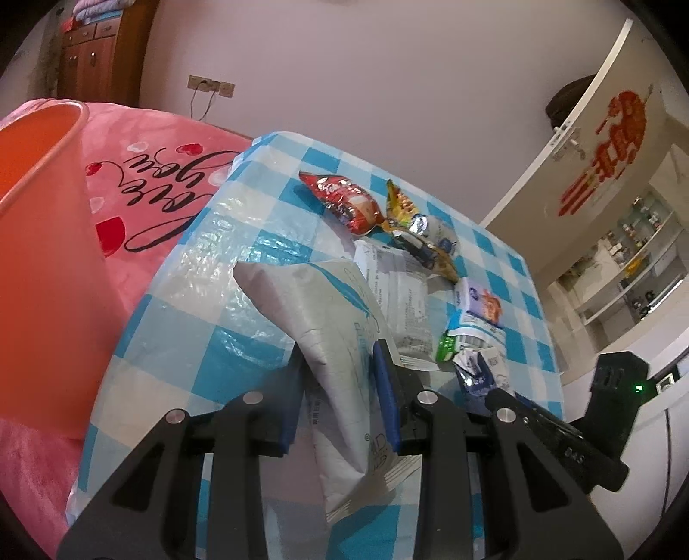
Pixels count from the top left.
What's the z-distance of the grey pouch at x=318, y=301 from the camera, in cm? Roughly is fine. about 11cm
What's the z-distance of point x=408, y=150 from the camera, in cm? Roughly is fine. about 128cm
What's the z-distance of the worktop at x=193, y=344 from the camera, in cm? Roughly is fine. about 17cm
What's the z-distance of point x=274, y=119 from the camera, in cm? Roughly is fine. about 127cm
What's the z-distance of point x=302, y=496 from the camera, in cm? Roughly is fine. about 14cm
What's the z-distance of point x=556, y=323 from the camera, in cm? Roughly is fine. about 218cm
